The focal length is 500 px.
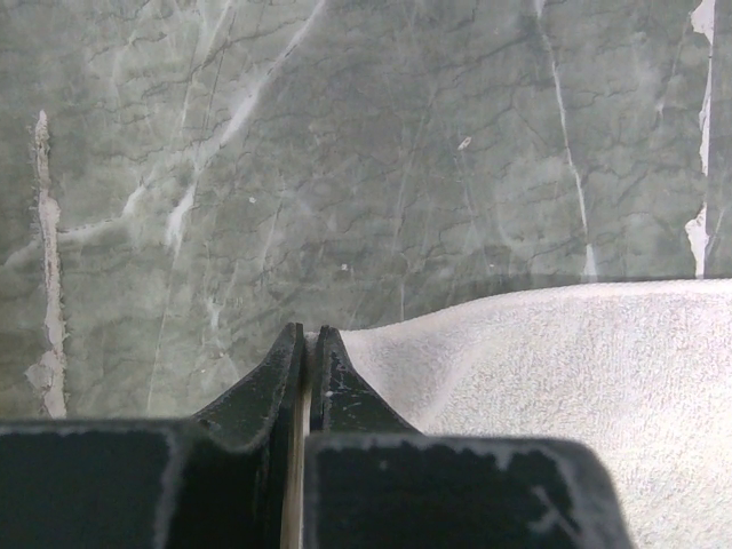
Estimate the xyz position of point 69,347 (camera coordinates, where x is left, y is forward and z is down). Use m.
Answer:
(0.099, 0.158, 0.024)

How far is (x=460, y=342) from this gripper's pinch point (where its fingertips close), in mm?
53

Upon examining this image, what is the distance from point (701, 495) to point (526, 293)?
103 mm

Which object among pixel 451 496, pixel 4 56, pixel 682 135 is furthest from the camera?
pixel 682 135

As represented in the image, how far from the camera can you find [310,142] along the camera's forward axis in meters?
0.161

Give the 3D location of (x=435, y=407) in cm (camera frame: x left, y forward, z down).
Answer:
(-2.4, 17.4, 4.7)

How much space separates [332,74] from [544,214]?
0.085m

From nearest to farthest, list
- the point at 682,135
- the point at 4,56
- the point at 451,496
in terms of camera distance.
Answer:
the point at 451,496
the point at 4,56
the point at 682,135

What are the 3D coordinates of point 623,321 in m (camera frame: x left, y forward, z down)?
(-0.090, 0.179, 0.017)

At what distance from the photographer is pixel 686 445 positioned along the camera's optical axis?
185mm

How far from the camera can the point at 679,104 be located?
174 millimetres

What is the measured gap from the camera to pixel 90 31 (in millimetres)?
151

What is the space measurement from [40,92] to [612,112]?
0.618 feet

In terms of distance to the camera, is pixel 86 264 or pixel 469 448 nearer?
pixel 469 448

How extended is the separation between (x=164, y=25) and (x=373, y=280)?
106 mm

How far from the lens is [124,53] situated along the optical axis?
152 mm

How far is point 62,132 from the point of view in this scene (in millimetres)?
152

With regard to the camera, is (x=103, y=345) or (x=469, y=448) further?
(x=103, y=345)

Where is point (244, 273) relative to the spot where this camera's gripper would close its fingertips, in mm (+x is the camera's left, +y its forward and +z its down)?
(25, 14, -19)

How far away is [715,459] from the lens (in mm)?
187

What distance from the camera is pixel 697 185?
17.7 centimetres

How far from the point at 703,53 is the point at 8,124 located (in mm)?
231

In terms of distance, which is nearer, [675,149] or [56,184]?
[56,184]

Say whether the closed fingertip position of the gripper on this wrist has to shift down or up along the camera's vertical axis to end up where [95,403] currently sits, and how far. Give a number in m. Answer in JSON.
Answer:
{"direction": "down", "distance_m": 0.025}

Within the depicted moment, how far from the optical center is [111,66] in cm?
15.2

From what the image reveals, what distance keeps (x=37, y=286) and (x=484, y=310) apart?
15.0 cm

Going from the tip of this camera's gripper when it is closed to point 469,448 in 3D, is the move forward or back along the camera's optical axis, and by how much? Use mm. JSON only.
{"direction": "back", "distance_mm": 115}
